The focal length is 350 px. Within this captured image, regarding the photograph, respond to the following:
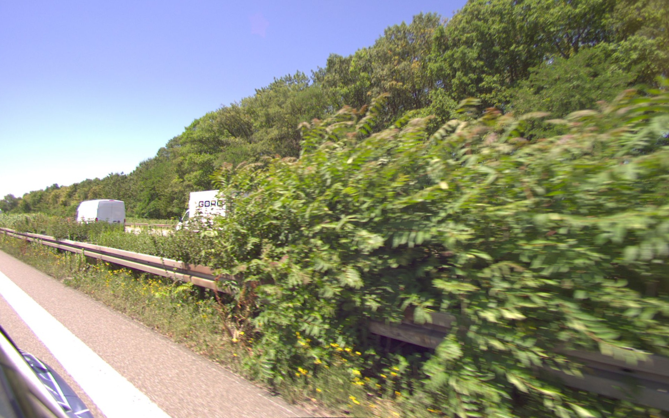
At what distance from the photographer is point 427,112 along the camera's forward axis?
3.28 metres

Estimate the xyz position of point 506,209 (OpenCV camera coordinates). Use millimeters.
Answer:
(1125, 13, 2202)

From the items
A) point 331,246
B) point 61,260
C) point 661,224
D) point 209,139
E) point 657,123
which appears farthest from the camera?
point 209,139

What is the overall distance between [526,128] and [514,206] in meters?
32.2

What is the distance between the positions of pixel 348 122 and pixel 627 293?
245 cm

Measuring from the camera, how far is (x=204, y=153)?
61528 mm

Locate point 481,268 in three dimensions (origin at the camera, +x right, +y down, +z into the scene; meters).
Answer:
(1.02, 0.39, 2.32)

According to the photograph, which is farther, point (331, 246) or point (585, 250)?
point (331, 246)

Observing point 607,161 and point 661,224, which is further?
point 607,161

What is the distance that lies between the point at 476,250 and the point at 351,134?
1670 millimetres

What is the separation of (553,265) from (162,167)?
74.1m

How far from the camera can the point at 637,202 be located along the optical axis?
72.7 inches

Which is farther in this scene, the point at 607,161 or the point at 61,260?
the point at 61,260

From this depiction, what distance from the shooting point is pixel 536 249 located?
212cm

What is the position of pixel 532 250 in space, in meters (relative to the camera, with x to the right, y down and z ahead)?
(1.24, 0.25, 2.12)

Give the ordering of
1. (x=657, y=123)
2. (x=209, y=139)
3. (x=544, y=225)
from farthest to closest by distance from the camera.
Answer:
(x=209, y=139) → (x=544, y=225) → (x=657, y=123)

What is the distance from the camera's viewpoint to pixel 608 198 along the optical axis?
209cm

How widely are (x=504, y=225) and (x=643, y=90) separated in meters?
1.23

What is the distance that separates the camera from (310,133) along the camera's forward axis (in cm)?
378

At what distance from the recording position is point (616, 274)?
1.77 meters

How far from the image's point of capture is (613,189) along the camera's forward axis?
6.23 ft

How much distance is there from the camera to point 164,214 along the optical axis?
6293cm

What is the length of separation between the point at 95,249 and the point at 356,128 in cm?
758
